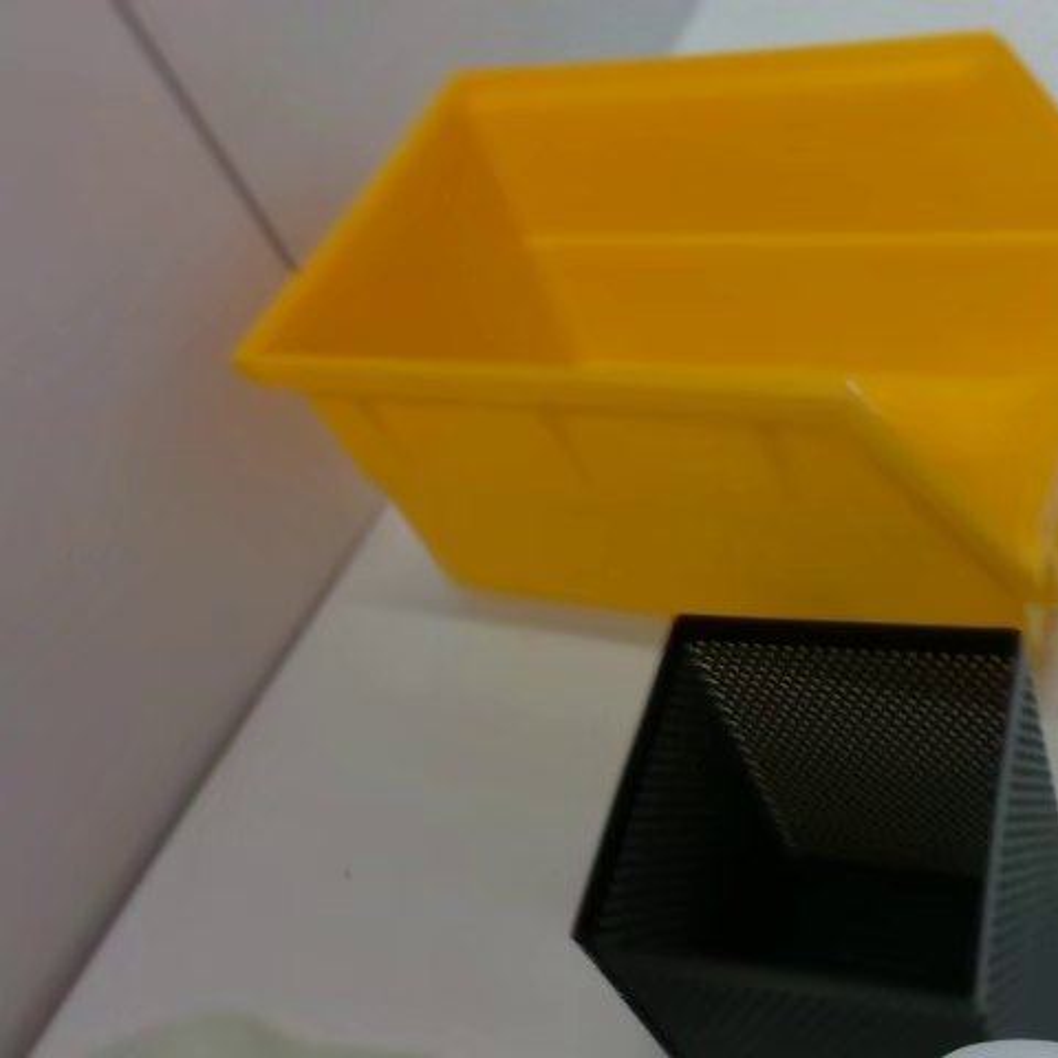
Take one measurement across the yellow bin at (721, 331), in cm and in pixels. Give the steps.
True size ≈ 16.8 cm
Opposite edges: (671, 610), (702, 58)
Size in the image = sqrt((702 - 671)^2 + (610 - 58)^2) = 553 px
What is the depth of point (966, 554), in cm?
33.0
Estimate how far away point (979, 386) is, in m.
0.45
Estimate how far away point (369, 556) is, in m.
0.49
